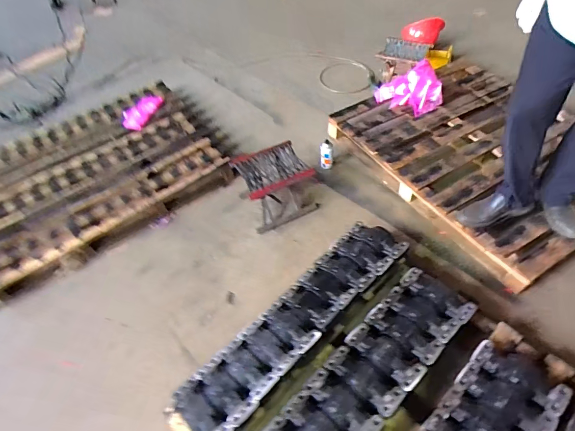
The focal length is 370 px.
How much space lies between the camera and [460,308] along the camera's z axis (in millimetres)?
1064

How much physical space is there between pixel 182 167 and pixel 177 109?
1.401ft

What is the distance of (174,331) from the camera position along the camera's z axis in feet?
4.646

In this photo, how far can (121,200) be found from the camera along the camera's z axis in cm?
176.4

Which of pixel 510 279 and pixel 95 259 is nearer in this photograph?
pixel 510 279

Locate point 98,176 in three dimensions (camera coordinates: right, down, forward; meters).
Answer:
(-0.948, -0.195, 1.869)

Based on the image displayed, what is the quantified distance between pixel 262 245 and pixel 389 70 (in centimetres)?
124.9

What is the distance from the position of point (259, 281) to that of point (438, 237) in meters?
0.765

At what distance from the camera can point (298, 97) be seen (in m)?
2.239

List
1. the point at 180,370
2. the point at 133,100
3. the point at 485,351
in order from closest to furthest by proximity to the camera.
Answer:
the point at 485,351 < the point at 180,370 < the point at 133,100

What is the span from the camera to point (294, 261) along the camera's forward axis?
1556 millimetres

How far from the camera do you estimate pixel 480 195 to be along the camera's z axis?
1.389 m

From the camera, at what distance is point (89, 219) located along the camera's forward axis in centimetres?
174.2

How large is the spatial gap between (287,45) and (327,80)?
0.633 metres

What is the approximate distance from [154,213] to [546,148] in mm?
1828

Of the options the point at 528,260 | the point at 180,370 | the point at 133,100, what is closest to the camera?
the point at 528,260

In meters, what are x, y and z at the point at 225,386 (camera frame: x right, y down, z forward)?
(-0.172, 0.479, 1.027)

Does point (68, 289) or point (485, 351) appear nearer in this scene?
point (485, 351)

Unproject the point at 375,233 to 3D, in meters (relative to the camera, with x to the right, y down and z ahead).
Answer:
(0.301, 0.063, 1.238)

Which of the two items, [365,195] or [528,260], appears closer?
[528,260]

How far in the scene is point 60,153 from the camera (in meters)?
1.925

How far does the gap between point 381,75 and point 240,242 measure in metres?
1.308

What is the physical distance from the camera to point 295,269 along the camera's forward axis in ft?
5.079
